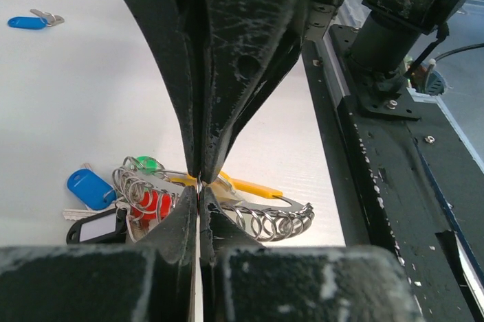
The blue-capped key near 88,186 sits 228 mm from the camera.
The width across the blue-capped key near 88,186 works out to 21 mm.
